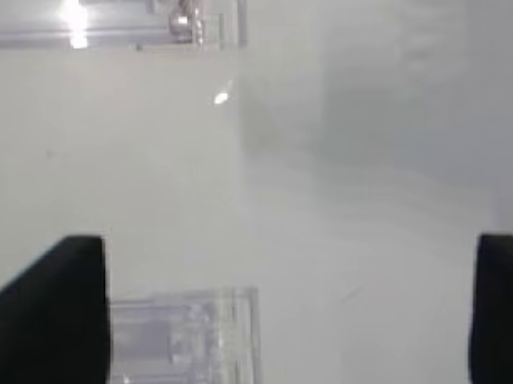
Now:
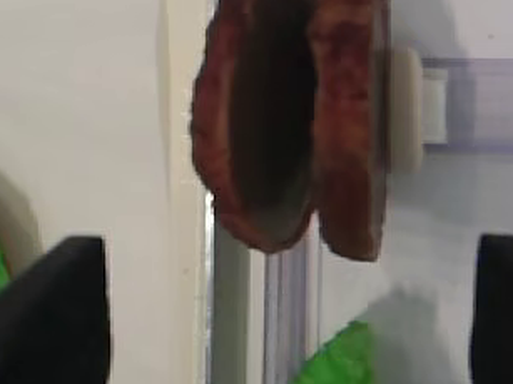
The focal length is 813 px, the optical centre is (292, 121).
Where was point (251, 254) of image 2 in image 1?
out of view
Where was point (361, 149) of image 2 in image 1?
out of view
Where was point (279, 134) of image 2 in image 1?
out of view
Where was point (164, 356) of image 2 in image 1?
out of view
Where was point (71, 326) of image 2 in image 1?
on the gripper
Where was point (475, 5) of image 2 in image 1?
out of view
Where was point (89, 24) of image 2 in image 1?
out of view
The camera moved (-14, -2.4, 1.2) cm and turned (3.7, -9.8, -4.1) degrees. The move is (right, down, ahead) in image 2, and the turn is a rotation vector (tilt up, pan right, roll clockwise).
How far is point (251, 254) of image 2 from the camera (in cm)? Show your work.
Same point in image 1: out of view, so can't triangulate
Estimated depth ≈ 30.6 cm
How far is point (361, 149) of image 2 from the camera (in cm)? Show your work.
Same point in image 1: out of view, so can't triangulate
Estimated depth ≈ 20.0 cm
